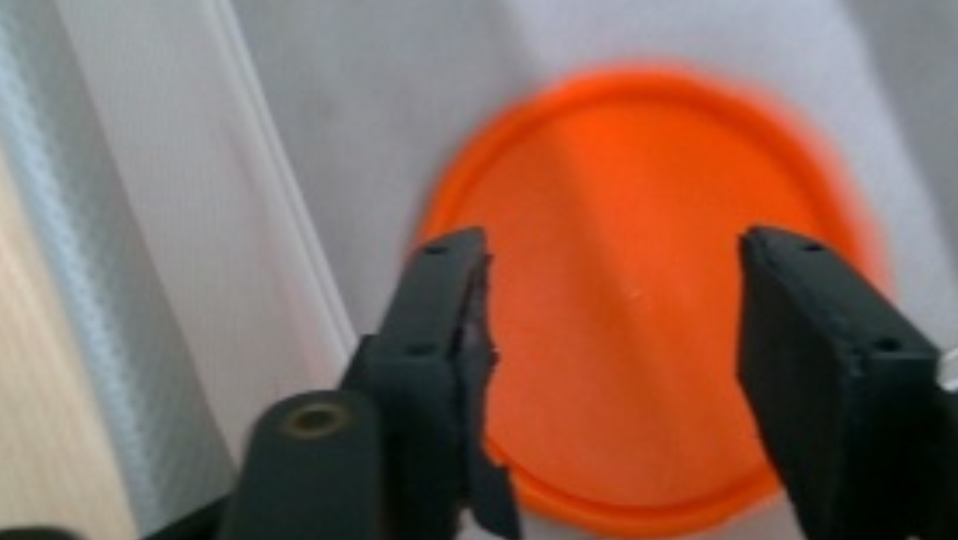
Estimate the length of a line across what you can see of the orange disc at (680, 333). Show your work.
Actual span ~ 15.9 cm
Edge pixels: (599, 71), (735, 510)
Apparent span = sqrt((735 - 599)**2 + (510 - 71)**2) = 460 px
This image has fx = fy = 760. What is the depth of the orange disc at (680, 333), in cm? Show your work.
Distance from the camera = focal length * actual span / apparent span = 760 * 15.9 / 460 = 26.3 cm
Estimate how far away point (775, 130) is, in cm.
26.8
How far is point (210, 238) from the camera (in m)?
0.24
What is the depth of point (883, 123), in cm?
28.3
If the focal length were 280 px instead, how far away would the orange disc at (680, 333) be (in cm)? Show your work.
Distance from the camera = focal length * actual span / apparent span = 280 * 15.9 / 460 = 9.7 cm
